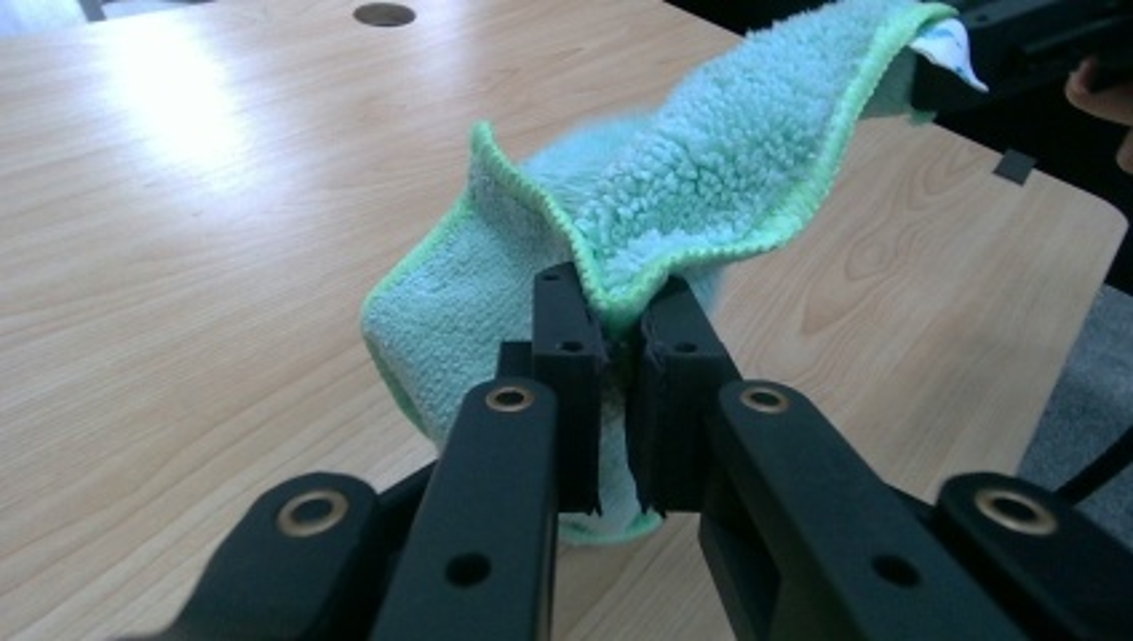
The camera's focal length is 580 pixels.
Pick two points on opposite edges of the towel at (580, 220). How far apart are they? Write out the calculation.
Real size ≈ 13.5 cm
Edge pixels: (364, 337), (904, 48)
Apparent size = √((904 − 364)² + (337 − 48)²) = 612 px
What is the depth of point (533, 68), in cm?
43.3
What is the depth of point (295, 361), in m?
0.236
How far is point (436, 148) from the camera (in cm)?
34.9
